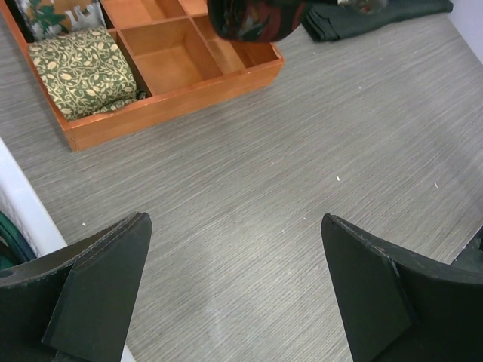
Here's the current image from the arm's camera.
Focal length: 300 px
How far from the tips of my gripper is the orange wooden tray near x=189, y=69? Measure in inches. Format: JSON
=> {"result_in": 10.8}
